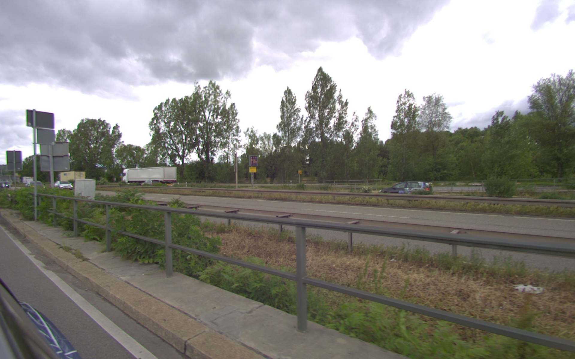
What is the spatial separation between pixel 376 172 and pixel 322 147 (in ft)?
38.2

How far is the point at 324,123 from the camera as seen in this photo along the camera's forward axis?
157 ft

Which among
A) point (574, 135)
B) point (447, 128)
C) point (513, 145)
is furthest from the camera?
point (447, 128)

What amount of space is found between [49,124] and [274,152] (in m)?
46.9

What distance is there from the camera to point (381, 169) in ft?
168

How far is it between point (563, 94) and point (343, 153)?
30.5m

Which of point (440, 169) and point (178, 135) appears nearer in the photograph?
point (440, 169)

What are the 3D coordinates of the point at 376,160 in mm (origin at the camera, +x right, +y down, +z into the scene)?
(15235, -2913, 48516)

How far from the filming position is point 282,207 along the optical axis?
59.2 feet

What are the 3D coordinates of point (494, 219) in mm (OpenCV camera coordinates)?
(8960, 1681, 12663)

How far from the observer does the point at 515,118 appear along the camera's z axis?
42.0 meters

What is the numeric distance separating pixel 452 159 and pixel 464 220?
3432 centimetres

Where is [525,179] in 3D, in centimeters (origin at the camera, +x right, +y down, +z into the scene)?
(3393, 11, 4185)

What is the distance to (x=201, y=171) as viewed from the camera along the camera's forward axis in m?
72.6

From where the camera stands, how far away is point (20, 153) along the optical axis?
67.8 ft

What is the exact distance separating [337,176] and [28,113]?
50.0 metres

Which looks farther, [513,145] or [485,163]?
[485,163]

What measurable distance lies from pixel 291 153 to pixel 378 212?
3970 centimetres

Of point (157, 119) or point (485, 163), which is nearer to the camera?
point (485, 163)

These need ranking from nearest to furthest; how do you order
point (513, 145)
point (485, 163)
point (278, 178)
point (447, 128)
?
point (513, 145) → point (485, 163) → point (447, 128) → point (278, 178)

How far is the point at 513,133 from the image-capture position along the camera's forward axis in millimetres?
37122

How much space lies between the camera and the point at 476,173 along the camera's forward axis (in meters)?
43.4

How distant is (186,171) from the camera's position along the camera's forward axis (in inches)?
2974
